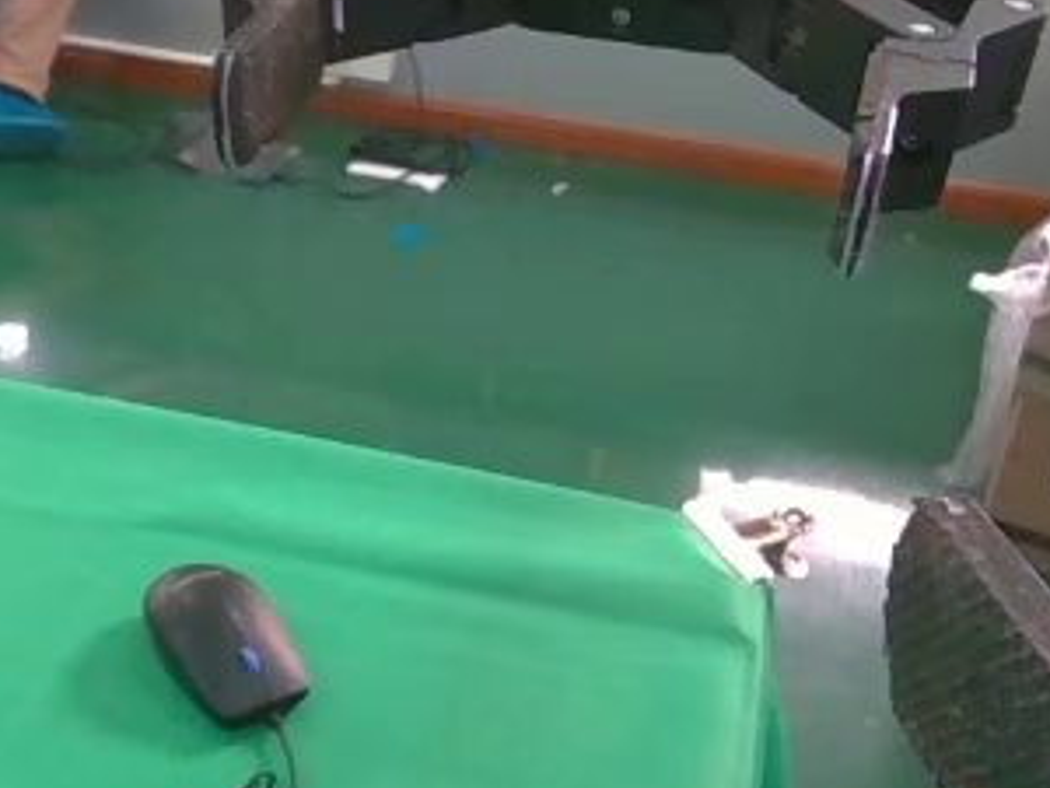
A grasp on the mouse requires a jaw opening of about 0.058 meters.
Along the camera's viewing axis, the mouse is 0.750 meters out.
